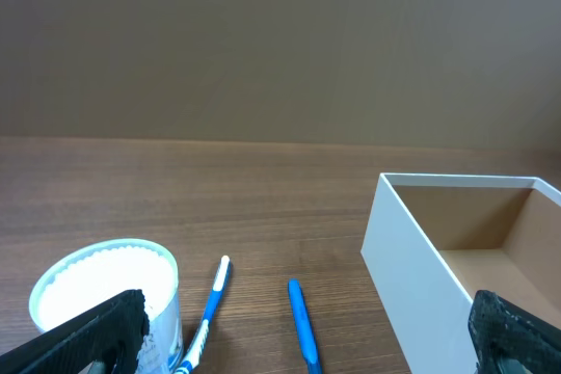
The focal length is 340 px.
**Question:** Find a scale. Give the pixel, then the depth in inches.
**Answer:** Scale not found.

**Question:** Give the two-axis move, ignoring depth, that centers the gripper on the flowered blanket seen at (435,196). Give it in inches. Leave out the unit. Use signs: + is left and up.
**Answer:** Flowered blanket not found.

